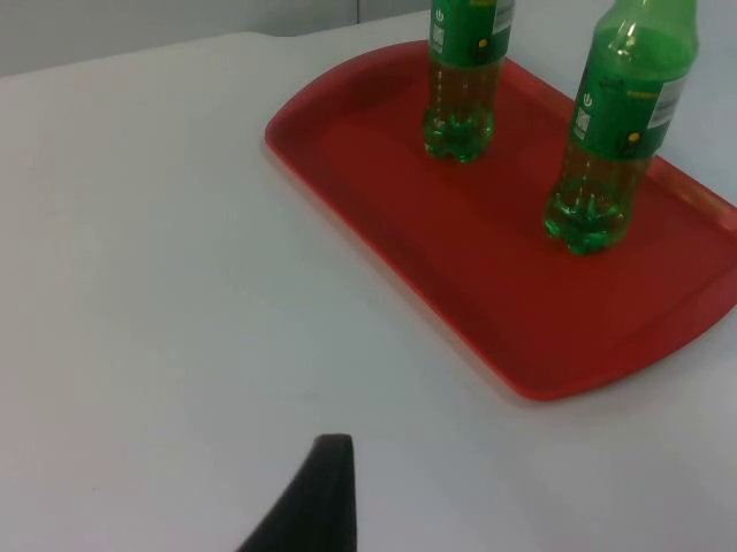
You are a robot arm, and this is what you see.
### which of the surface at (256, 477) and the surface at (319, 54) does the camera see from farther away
surface at (319, 54)

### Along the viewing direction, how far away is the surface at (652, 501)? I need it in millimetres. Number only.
413

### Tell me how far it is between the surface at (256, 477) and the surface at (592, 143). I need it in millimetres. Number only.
304

